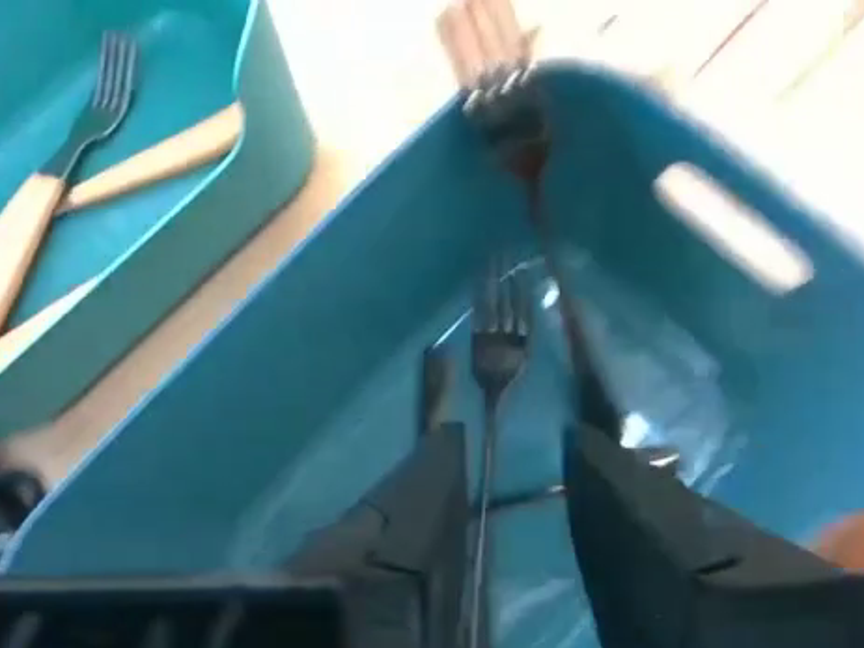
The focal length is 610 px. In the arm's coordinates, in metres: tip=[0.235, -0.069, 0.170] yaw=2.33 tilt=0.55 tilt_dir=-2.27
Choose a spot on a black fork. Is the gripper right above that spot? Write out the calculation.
Black fork: at (493, 404)
Where the gripper would land: (508, 457)
Error right in the picture ≈ -0.007 m
Error up in the picture ≈ 0.025 m
Picture right, in the arm's axes = (cos(yaw), sin(yaw)) = (cos(2.33), sin(2.33)) = (-0.688, 0.725)
Picture up, in the arm's axes = (-sin(yaw), cos(yaw)) = (-0.725, -0.688)
Move = error right * picture right + error up * picture up = -0.007 * (-0.688, 0.725) + 0.025 * (-0.725, -0.688) = (-0.013, -0.022) m
New position = tip + move = (0.235, -0.069) + (-0.013, -0.022) = (0.222, -0.091) m
Length of the move = sqrt((-0.013)^2 + (-0.022)^2) = 0.026 m
Lined up (within 0.02 m)? 0.026 >= 0.02, so no
